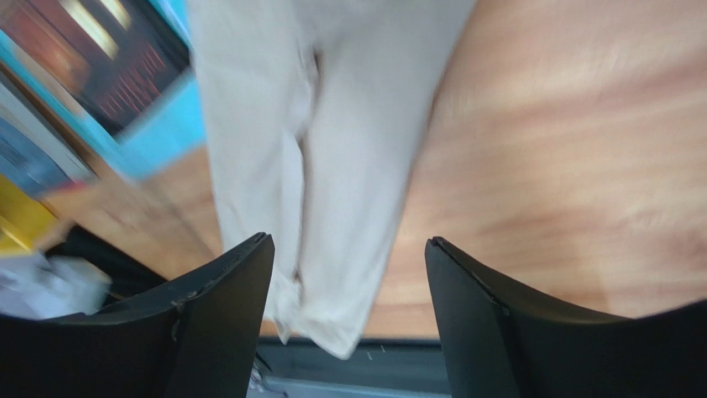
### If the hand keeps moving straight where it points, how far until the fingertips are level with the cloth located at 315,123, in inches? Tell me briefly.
About 5.8 inches.

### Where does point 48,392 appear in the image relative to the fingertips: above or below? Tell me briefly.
Point 48,392 appears below the fingertips in the image.

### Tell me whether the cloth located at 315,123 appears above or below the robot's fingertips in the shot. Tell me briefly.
In the shot, the cloth located at 315,123 is above the robot's fingertips.

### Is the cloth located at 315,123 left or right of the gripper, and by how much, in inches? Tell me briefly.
From here, 1.0 inches to the left.

